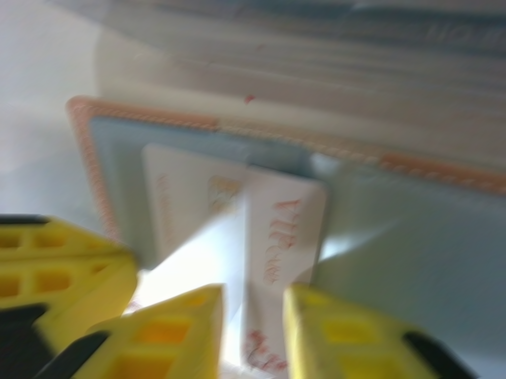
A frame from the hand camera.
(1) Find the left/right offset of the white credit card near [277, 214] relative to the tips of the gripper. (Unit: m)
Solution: 0.005 to the right
